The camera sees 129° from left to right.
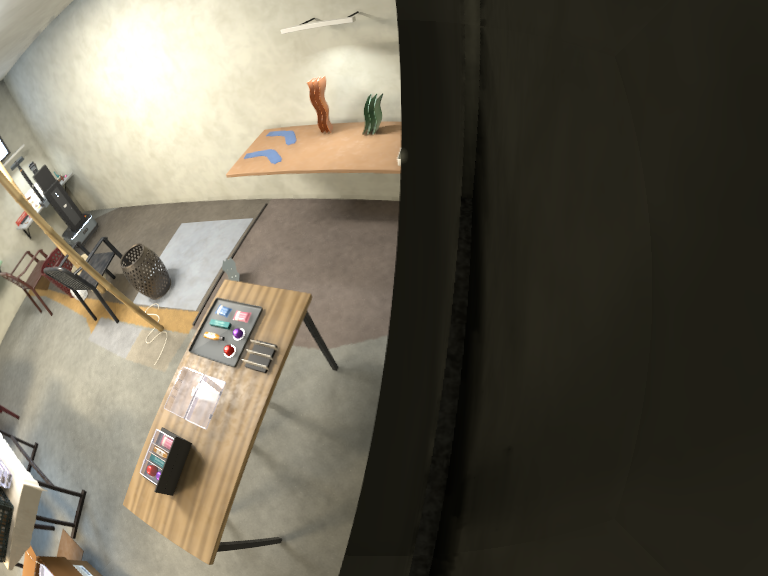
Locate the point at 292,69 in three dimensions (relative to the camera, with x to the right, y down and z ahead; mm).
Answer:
(-659, -1575, 2054)

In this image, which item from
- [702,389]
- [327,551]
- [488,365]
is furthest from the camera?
[327,551]

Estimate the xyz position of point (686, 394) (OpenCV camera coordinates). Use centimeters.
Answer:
(11.4, 4.0, 8.8)

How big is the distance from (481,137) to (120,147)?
378.4 cm

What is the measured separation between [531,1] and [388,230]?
239.8cm

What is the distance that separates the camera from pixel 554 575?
147 millimetres

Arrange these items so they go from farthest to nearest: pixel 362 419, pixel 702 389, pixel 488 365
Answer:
pixel 362 419 → pixel 488 365 → pixel 702 389

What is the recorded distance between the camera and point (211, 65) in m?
2.05

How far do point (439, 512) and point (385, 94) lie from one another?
8.570 ft

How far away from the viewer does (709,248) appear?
0.273 feet

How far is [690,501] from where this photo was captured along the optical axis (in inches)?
2.63

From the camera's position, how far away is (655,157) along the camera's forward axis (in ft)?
0.39

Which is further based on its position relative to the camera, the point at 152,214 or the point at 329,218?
the point at 152,214

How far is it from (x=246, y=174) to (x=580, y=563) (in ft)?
8.04

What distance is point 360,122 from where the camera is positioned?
234.6 cm

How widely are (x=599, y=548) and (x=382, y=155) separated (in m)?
2.14

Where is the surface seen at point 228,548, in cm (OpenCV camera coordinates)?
(-62.0, 103.8, 98.3)

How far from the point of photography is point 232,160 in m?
2.85

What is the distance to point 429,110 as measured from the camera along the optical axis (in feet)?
0.10

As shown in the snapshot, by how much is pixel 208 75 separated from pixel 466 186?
2.37 meters

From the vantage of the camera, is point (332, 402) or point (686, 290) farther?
point (332, 402)

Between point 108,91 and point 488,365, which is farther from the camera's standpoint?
point 108,91

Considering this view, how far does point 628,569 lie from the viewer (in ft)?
0.27
